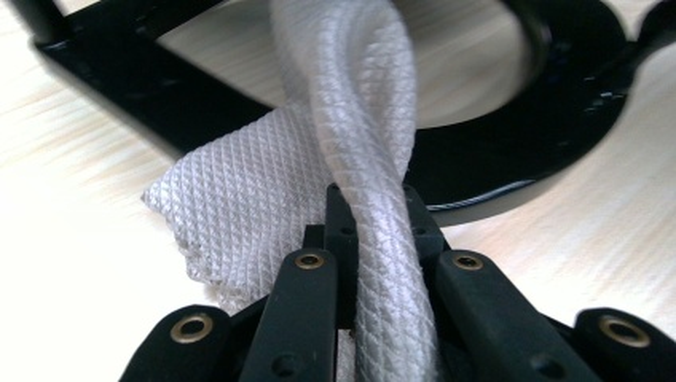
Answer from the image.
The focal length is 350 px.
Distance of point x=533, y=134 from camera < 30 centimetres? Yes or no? Yes
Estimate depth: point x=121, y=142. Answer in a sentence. It's 14.3 centimetres away.
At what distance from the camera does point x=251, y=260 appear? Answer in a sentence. It's about 9.8 centimetres away.
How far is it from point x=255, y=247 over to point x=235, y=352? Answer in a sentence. I'd say 4.1 centimetres.
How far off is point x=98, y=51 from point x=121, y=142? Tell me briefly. About 5.0 centimetres apart.
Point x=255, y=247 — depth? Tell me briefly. Close to 10.0 centimetres.
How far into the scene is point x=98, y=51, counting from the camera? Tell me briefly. 15.7 centimetres, roughly.
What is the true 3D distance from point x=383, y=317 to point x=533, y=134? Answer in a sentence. That's roughly 11.1 centimetres.
